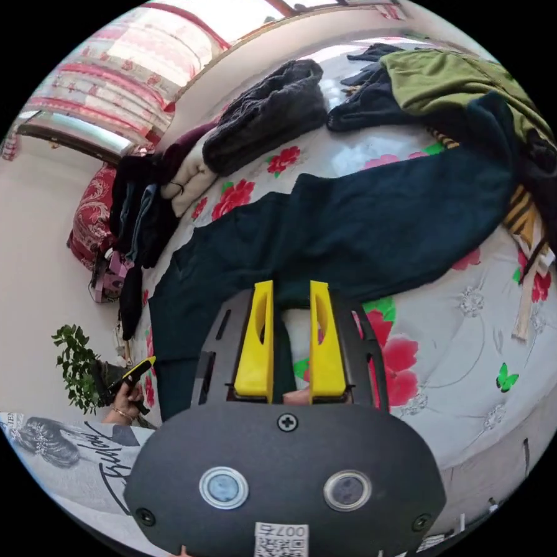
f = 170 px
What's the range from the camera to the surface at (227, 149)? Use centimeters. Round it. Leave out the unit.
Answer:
39
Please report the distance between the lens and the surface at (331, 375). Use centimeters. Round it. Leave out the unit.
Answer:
6
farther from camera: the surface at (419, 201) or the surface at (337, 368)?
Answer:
surface at (419, 201)
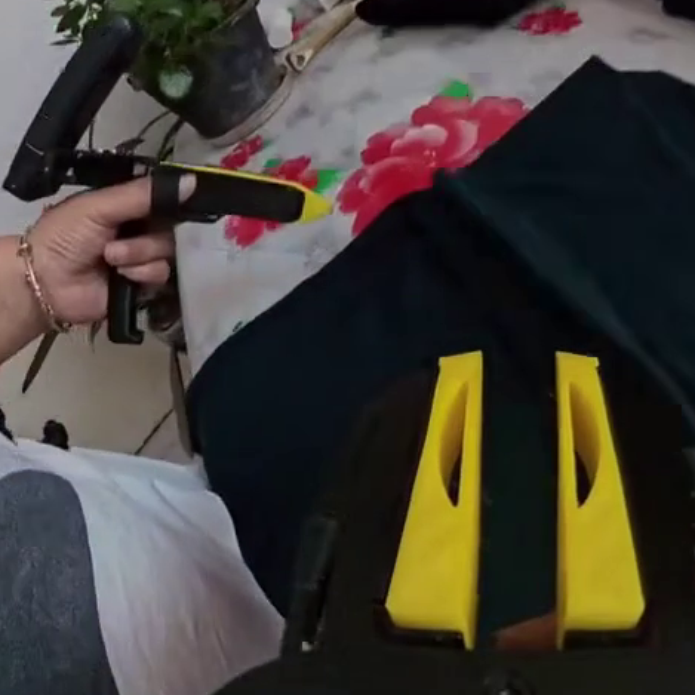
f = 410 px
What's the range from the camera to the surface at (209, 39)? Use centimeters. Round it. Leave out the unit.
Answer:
49
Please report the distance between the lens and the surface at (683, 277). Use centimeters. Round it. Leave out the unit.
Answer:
21
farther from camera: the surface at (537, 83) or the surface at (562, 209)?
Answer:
surface at (537, 83)
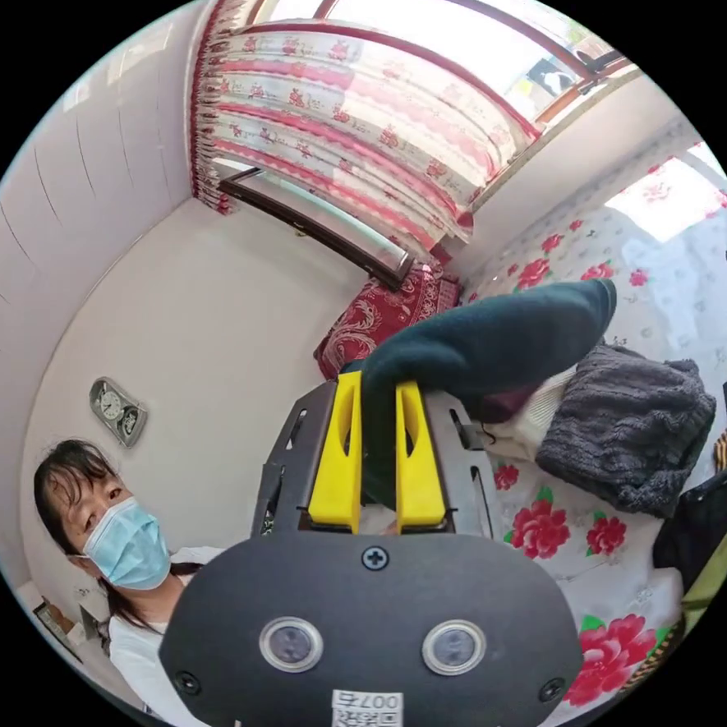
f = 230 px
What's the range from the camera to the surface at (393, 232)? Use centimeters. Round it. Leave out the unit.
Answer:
149
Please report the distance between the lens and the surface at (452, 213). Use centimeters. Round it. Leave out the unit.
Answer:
120
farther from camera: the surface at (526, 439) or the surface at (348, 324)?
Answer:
surface at (348, 324)
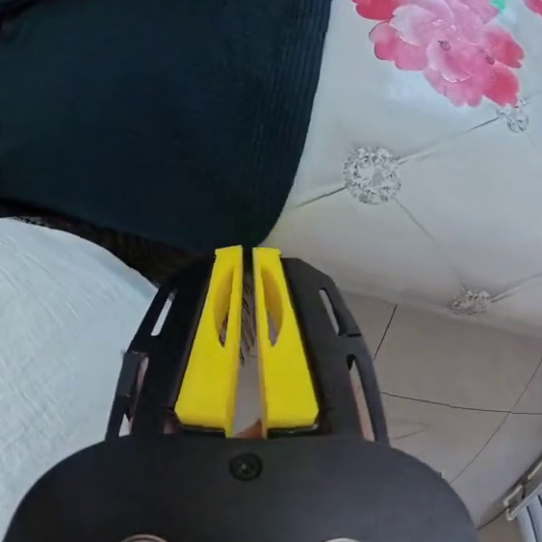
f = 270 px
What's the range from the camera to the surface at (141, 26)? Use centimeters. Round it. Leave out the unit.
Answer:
17
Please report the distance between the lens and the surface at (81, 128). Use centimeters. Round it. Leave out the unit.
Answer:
21
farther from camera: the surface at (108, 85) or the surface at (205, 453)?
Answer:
surface at (108, 85)
